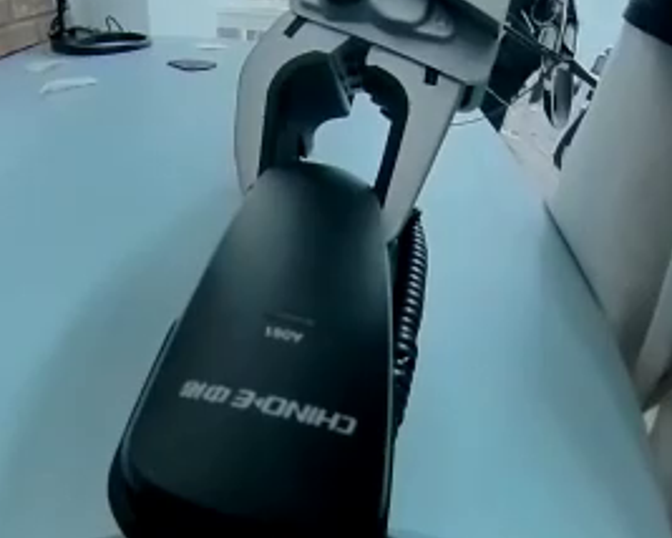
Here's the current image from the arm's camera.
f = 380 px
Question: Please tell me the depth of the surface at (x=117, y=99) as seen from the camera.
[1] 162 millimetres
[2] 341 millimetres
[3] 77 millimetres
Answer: 2

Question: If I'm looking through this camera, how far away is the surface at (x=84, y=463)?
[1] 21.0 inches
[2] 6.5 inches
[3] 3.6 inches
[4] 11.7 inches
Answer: 3

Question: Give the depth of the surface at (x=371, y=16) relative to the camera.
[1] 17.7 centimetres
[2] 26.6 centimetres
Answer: 1

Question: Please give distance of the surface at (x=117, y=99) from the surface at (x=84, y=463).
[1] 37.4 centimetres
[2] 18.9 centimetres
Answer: 1

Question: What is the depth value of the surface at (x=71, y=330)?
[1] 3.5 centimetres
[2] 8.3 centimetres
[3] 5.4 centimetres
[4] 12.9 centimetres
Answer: 4

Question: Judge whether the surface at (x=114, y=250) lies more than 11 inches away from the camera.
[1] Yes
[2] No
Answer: 2

